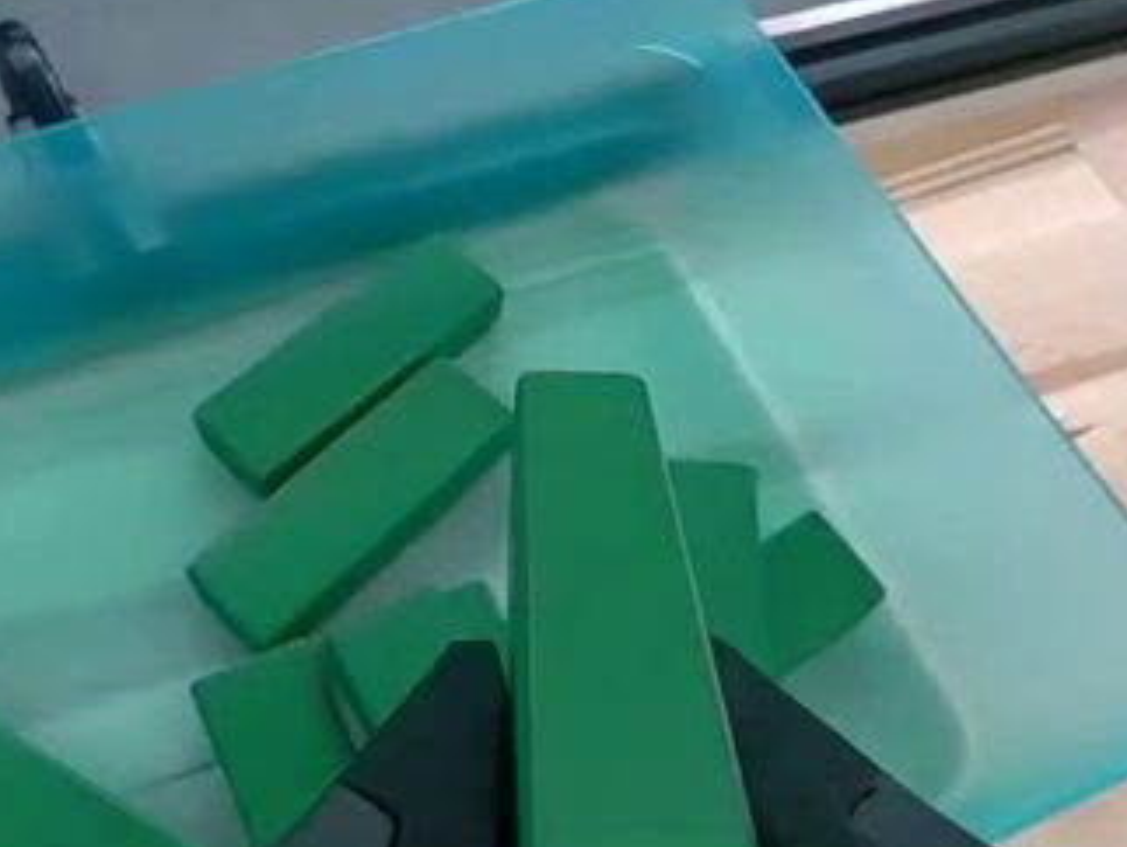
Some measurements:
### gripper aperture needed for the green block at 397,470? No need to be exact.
Approx. 0.03 meters.

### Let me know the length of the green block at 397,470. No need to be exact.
Approx. 0.07 meters.

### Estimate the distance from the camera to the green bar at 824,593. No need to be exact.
Approx. 0.23 meters.

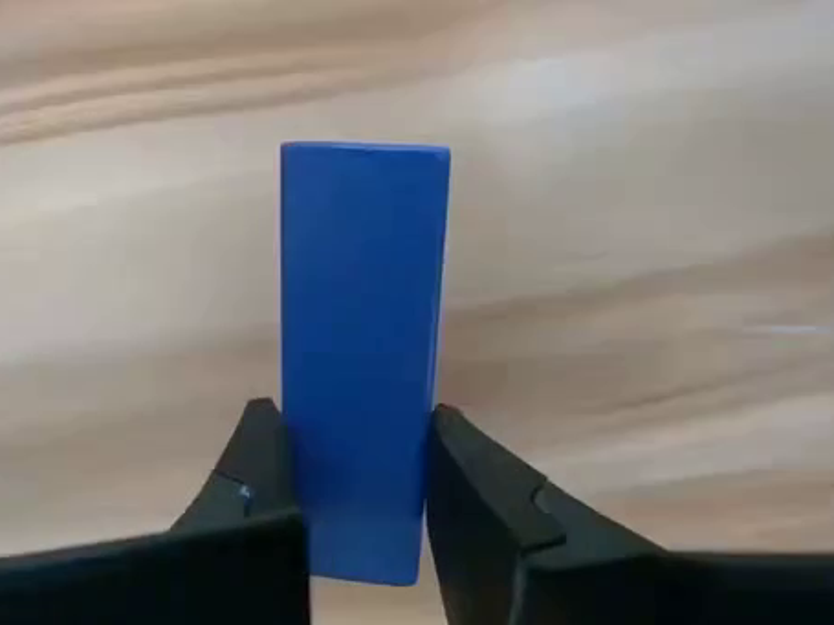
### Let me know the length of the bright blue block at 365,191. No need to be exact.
Approx. 0.07 meters.

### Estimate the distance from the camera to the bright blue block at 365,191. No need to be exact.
Approx. 0.08 meters.

